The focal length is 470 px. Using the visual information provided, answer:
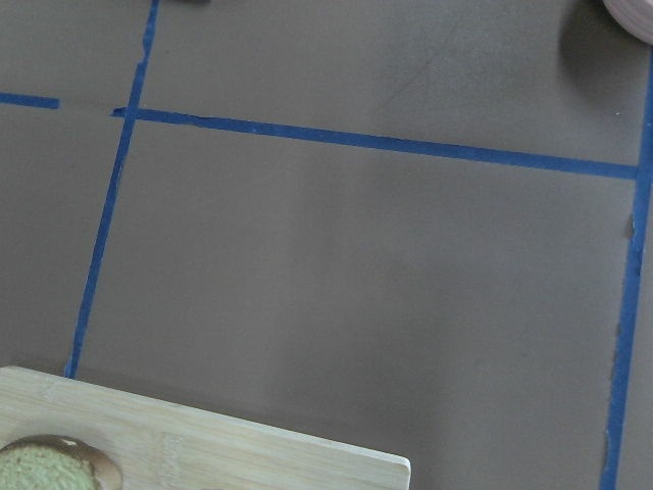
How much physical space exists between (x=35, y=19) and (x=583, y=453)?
1.905 feet

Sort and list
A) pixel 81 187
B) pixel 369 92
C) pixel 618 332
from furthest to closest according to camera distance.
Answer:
pixel 81 187 → pixel 369 92 → pixel 618 332

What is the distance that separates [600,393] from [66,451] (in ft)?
1.256

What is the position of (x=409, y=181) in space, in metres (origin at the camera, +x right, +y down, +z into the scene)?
(0.063, -0.048, 0.364)

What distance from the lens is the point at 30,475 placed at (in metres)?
0.345

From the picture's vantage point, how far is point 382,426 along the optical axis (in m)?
0.346

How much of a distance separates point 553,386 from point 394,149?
0.207 metres

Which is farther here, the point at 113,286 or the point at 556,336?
the point at 113,286

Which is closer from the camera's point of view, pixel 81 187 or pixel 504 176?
pixel 504 176

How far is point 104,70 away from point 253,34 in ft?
0.454

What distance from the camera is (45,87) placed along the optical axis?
425 mm

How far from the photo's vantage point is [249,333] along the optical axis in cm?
36.9

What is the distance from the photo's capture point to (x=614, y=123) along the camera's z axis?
345mm

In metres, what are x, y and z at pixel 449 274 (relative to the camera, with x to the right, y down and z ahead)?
(0.091, 0.023, 0.351)

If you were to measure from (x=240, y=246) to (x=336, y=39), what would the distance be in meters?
0.187

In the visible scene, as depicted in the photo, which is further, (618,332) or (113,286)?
(113,286)

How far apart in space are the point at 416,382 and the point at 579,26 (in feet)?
0.969

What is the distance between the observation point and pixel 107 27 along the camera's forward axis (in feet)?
1.386

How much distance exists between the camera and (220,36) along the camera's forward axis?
1.323ft

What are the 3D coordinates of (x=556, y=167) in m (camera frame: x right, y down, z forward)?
(0.169, -0.056, 0.348)

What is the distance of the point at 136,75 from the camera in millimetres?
412

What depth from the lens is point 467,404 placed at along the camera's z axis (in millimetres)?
339

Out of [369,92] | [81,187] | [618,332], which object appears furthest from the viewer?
[81,187]
